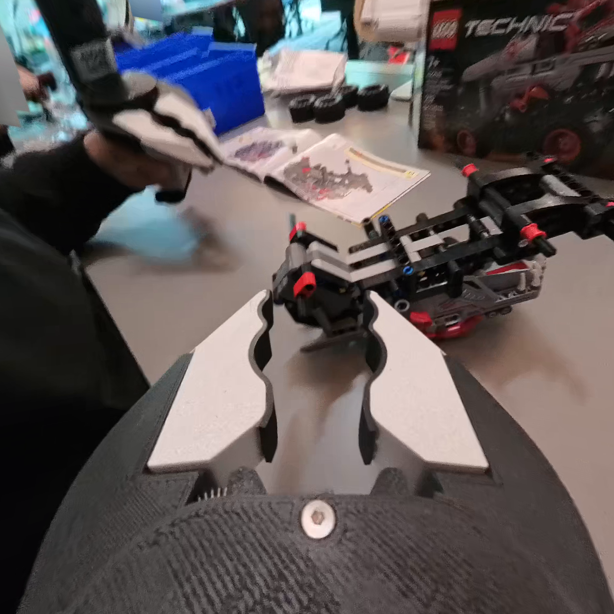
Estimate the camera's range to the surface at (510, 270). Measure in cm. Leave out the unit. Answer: 16.3
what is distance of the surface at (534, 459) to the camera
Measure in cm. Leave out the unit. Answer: 6.0
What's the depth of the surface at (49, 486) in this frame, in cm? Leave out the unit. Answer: 18.2
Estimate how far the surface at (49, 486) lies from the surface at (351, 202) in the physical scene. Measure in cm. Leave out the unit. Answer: 36.0
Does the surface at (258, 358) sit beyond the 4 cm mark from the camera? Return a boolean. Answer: true
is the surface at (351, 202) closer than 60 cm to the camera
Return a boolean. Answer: true
